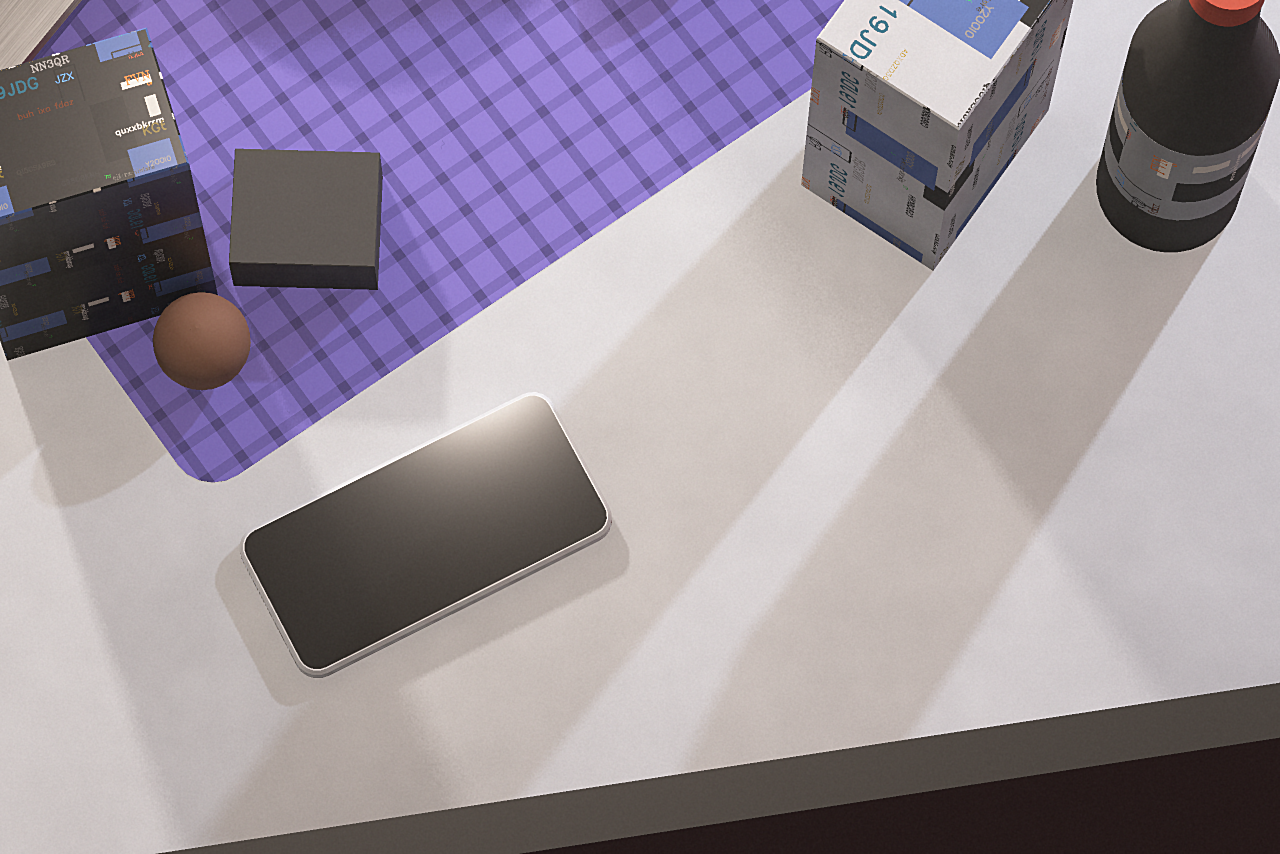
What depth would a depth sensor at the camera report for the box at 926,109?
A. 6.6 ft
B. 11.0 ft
A
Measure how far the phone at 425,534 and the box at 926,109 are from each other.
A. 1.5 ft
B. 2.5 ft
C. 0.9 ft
C
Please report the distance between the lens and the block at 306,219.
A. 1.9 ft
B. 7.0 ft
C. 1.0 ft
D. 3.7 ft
B
